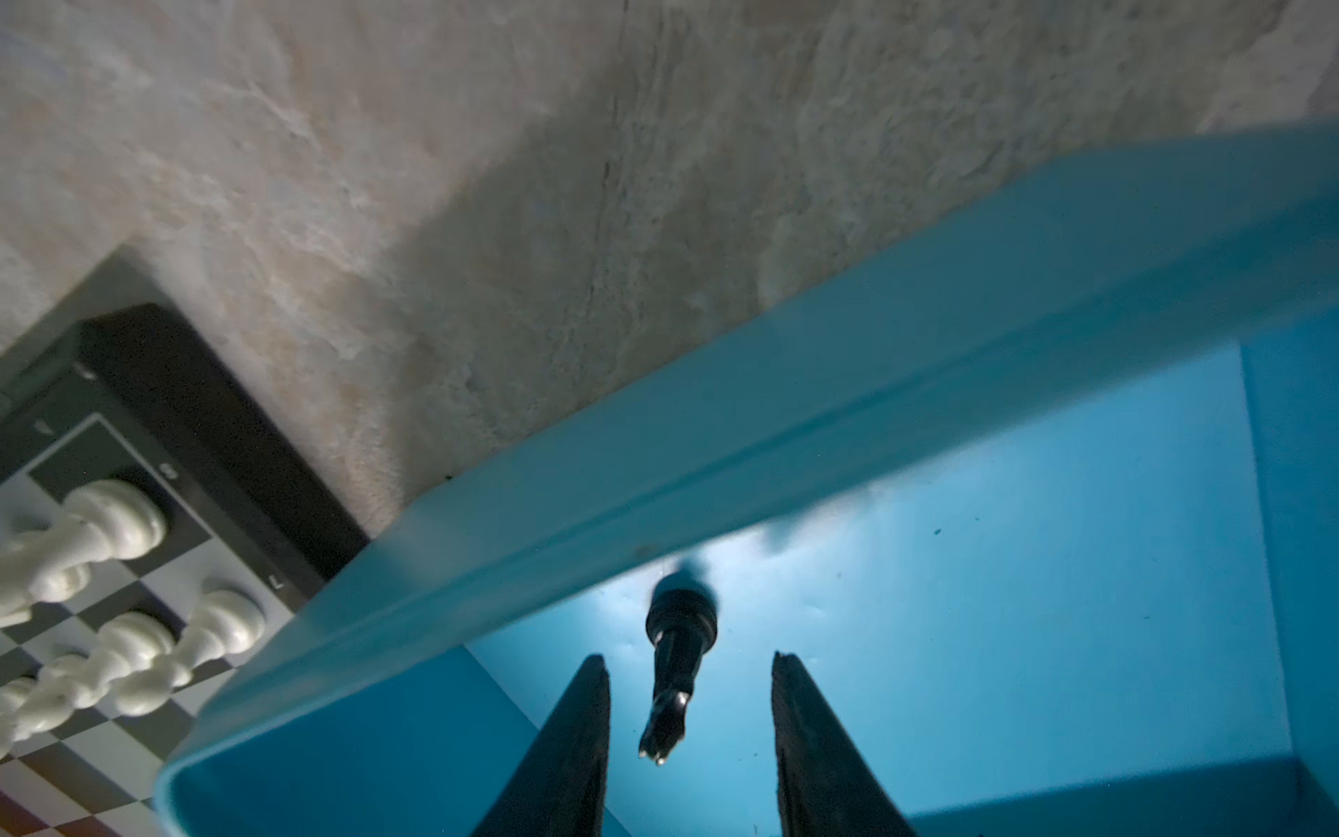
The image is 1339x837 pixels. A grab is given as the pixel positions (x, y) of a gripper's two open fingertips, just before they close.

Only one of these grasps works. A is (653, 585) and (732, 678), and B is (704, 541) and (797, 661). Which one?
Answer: A

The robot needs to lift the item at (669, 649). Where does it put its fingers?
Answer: [[609, 620], [759, 653]]

